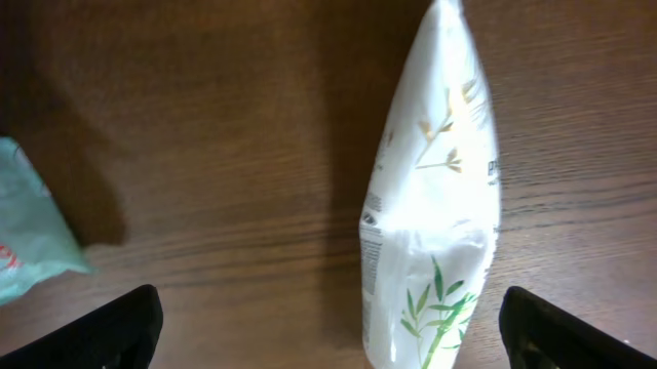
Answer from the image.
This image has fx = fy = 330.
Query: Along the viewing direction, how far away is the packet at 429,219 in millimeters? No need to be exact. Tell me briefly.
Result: Maybe 145 millimetres.
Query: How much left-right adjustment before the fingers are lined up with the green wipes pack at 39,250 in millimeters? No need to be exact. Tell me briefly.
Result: For the green wipes pack at 39,250: 135 millimetres left.
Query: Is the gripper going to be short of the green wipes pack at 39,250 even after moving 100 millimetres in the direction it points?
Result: No.
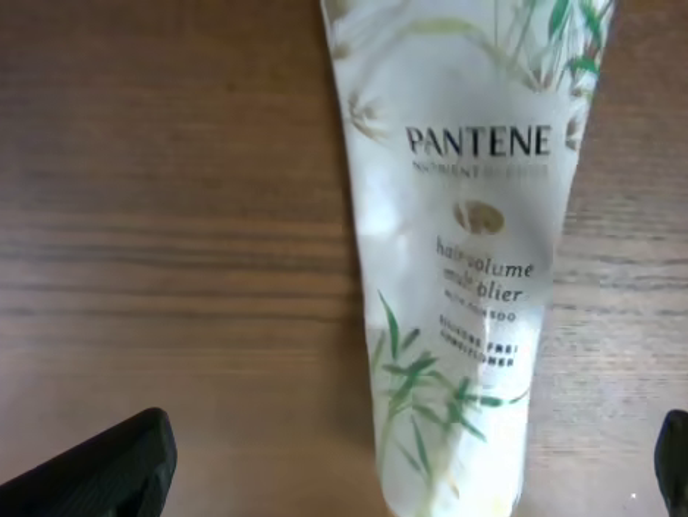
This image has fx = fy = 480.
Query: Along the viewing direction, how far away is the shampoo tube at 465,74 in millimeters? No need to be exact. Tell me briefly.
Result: Maybe 96 millimetres.
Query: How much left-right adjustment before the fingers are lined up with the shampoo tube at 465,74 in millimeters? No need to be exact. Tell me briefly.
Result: For the shampoo tube at 465,74: 12 millimetres right.
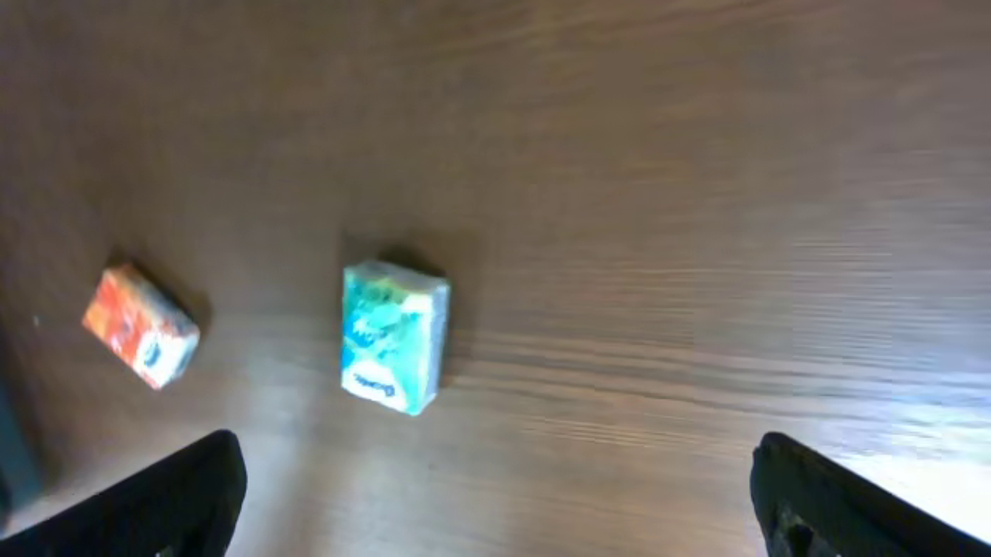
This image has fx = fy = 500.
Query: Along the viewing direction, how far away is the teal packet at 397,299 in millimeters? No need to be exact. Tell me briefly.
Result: Maybe 251 millimetres.
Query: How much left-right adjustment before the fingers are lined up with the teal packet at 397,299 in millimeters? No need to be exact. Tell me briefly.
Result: For the teal packet at 397,299: 48 millimetres left.
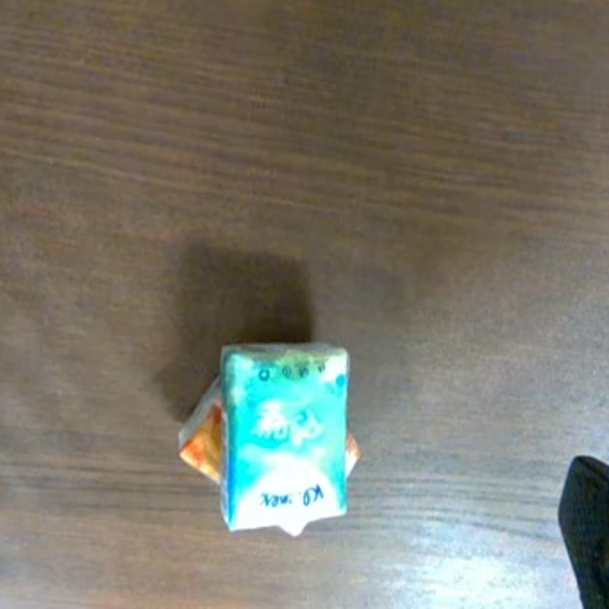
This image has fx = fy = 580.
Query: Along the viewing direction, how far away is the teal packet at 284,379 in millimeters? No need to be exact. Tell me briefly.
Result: Maybe 237 millimetres.
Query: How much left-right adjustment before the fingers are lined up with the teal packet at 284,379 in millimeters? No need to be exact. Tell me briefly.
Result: For the teal packet at 284,379: 3 millimetres right.
